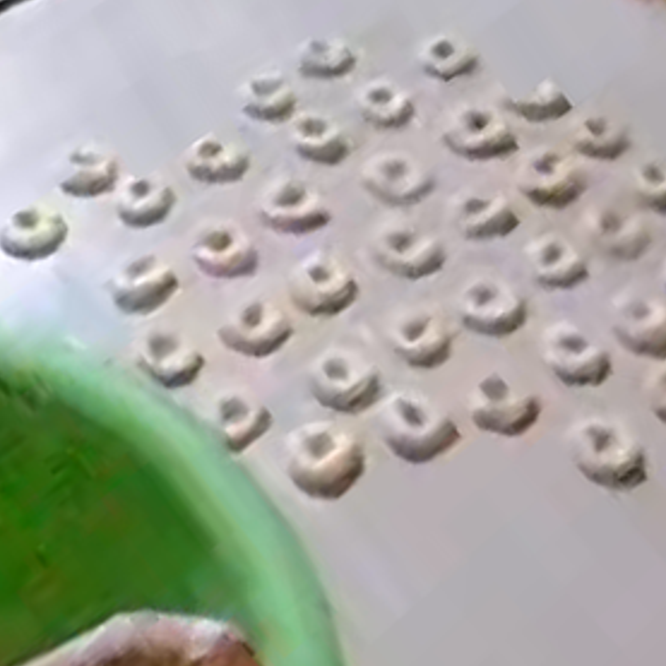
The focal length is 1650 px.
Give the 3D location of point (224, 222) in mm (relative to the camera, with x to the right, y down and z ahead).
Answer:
(-44, -45, 678)

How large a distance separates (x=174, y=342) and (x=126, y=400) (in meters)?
0.14

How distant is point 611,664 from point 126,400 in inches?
6.82

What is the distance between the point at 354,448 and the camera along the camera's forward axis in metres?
0.60

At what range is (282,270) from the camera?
0.66m

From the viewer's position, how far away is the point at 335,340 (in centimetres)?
63.9

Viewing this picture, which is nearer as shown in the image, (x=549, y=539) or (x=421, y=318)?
(x=549, y=539)

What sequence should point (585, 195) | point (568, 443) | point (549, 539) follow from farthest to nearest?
1. point (585, 195)
2. point (568, 443)
3. point (549, 539)

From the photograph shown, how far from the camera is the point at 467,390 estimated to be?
0.61 m

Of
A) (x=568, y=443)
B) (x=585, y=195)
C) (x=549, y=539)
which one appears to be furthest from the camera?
(x=585, y=195)

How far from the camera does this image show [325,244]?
67.0cm

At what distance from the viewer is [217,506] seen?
0.48m

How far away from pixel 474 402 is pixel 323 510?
68mm

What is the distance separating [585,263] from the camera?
644mm

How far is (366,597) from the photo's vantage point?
0.57 m

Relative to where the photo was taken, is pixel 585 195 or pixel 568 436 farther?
pixel 585 195

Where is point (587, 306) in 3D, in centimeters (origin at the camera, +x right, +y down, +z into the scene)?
(9.7, -1.0, 63.0)

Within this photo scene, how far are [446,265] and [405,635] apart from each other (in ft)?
0.54

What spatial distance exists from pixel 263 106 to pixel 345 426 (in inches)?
7.10

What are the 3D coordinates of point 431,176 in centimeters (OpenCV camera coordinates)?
(4.1, -6.5, 68.7)

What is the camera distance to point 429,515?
0.57 metres

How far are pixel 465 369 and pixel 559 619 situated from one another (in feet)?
0.39

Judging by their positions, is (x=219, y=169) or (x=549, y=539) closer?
(x=549, y=539)
